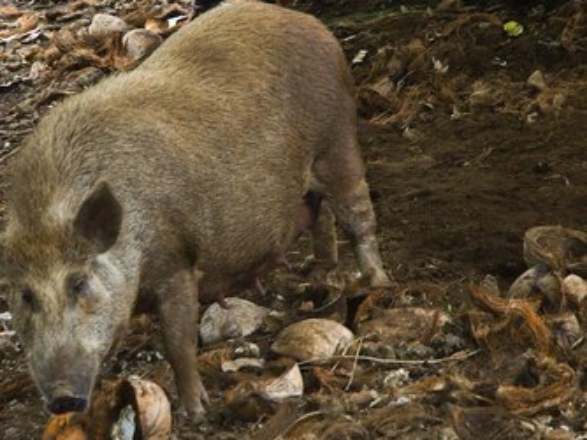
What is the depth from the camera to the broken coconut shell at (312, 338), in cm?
475.0
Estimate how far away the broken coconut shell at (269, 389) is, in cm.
447.9
